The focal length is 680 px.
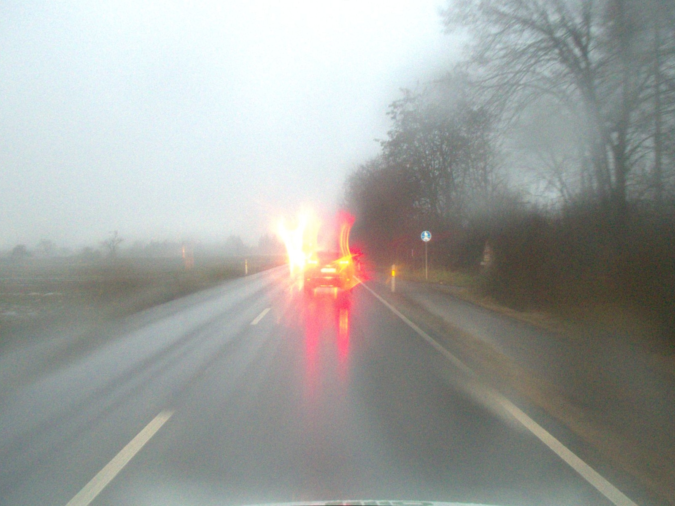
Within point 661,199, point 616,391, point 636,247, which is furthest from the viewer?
point 636,247

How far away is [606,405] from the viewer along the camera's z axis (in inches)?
300

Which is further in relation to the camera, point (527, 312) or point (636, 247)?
point (527, 312)

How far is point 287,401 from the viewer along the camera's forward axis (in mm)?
7126

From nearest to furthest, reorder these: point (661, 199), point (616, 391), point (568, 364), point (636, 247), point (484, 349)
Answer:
point (616, 391)
point (568, 364)
point (484, 349)
point (661, 199)
point (636, 247)

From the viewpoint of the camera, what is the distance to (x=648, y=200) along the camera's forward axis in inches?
547

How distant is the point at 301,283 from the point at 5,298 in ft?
89.9

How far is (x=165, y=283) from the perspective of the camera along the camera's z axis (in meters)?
42.2

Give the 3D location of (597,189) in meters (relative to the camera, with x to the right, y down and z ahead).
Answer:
(10.48, -2.46, 27.35)

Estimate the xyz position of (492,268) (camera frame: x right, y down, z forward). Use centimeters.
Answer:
(658, 64, 2883)

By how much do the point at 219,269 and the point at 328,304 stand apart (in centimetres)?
2364

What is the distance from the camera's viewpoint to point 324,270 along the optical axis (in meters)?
23.4

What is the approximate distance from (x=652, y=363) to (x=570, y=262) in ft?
30.1

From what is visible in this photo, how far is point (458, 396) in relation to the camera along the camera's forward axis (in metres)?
7.36

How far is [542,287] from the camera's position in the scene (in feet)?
69.8

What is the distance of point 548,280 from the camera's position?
68.9ft

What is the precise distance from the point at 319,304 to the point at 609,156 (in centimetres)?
1270

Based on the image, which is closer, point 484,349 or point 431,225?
point 484,349

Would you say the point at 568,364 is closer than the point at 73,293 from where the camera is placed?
Yes

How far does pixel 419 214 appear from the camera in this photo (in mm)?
41374

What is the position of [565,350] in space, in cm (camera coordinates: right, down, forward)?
(410, 167, 1220)

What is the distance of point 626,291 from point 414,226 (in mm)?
27167

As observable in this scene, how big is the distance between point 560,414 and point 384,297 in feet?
51.1
